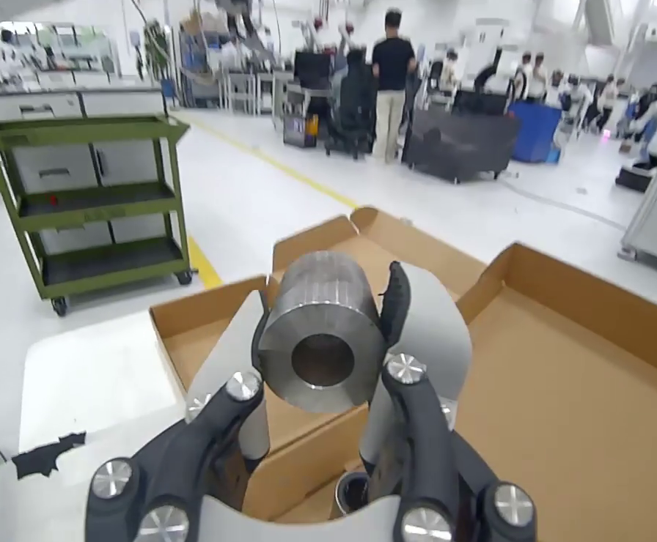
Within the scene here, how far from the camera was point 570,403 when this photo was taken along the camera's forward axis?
34.1 cm

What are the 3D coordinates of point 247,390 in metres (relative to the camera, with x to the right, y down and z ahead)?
(-0.020, 0.030, 0.084)

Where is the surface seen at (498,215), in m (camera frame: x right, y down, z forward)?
(1.430, -0.470, 3.031)

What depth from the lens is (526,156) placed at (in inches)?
172.47

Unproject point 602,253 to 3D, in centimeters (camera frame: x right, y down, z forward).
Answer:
(200.4, -12.9, 257.1)

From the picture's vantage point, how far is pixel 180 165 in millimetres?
3454

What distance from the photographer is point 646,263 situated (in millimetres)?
2489

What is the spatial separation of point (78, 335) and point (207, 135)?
4.619 metres

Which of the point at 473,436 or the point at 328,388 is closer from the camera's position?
the point at 328,388

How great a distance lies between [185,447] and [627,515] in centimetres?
38.9

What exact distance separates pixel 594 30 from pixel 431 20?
7.972 ft

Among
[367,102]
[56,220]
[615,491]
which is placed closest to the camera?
[615,491]

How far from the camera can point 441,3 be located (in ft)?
18.776

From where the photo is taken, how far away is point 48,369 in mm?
498

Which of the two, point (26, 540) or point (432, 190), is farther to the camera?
point (432, 190)

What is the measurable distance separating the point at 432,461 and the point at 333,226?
61.9 cm

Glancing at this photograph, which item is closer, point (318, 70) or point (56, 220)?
point (56, 220)

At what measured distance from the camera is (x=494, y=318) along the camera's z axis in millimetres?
424

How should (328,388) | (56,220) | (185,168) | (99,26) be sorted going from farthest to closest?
(99,26) → (185,168) → (56,220) → (328,388)

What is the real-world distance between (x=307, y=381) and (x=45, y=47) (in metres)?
6.522

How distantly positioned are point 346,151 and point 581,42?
4.188m

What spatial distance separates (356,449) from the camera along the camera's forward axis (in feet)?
1.312

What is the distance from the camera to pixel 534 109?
4.074 m
